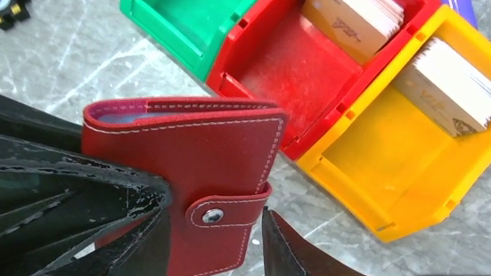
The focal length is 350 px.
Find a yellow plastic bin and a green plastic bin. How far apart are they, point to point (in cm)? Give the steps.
Yellow plastic bin: pixel (386, 161), depth ≈ 36.9 cm
Green plastic bin: pixel (188, 4), depth ≈ 38.7 cm
Offset across the image ≈ 27.5 cm
Depth offset = 38.7 - 36.9 = 1.8 cm
Total distance = √(offset across the image² + depth offset²) = √(27.5² + 1.8²) = 27.6 cm
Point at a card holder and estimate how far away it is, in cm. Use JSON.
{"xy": [214, 146], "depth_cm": 13.3}
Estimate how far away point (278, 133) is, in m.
0.138
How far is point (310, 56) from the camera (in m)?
0.373
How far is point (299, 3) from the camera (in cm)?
36.8
